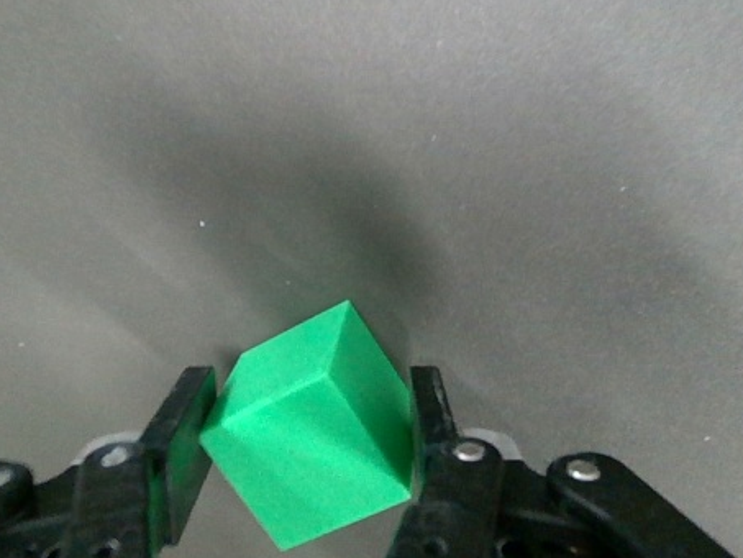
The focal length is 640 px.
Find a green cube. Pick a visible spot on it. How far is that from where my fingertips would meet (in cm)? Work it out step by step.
Where the fingertips would meet: pixel (312, 428), depth ≈ 16.4 cm
Green cube: pixel (305, 434), depth ≈ 13.3 cm
Ahead = object depth - fingertip depth = 13.3 - 16.4 = -3.1 cm
Right of the fingertips ≈ 0.0 cm
Down from the fingertips ≈ -1.0 cm
Straight-line distance = √(ahead² + right² + down²) = √((-3.1)² + 0.0² + (-1.0)²) = 3.3 cm
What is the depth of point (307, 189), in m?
0.154
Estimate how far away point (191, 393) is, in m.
0.145
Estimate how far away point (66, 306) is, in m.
0.174
